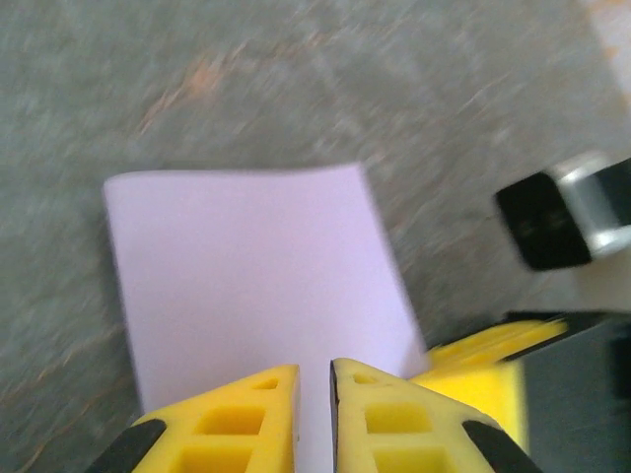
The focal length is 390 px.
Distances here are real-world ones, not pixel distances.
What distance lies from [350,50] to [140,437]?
0.608 ft

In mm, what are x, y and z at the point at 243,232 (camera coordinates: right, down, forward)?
(-23, -2, 129)

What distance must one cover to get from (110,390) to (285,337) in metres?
0.052

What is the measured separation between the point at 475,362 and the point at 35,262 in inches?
5.20

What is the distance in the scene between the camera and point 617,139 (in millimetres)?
415

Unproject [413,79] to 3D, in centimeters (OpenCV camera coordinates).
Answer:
(5.8, -8.8, 21.6)

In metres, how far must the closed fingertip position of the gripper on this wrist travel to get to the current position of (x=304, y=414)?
0.037

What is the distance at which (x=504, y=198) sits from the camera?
0.175m

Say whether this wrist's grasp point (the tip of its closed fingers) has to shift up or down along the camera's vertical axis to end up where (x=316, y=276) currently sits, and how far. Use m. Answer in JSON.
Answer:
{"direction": "up", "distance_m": 0.021}

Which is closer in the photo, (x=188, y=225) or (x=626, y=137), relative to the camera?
(x=188, y=225)

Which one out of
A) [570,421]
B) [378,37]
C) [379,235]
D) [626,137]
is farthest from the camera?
[626,137]

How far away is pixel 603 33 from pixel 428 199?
0.580 metres

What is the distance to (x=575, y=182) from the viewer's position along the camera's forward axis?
0.144 m

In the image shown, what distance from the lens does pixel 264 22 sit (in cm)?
16.3

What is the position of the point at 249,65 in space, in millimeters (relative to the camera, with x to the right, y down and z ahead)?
(-24, -68, 152)

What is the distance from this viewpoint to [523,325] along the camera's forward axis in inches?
5.87

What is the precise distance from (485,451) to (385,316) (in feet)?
0.325

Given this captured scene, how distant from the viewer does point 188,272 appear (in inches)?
4.54

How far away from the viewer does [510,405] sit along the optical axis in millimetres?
111

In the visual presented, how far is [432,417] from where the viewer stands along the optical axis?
65 millimetres

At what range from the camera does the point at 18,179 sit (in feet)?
0.322

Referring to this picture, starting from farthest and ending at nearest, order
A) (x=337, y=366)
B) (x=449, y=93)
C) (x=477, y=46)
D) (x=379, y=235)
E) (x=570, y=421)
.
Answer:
(x=477, y=46)
(x=449, y=93)
(x=379, y=235)
(x=570, y=421)
(x=337, y=366)

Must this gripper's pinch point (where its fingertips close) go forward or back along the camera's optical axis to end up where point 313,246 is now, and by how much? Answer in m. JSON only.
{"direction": "forward", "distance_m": 0.050}

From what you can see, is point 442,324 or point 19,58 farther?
point 442,324

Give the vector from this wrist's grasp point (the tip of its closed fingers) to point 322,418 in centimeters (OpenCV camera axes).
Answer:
(0.3, 2.5, 3.4)

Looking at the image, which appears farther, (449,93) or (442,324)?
(449,93)

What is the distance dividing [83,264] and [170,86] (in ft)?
0.216
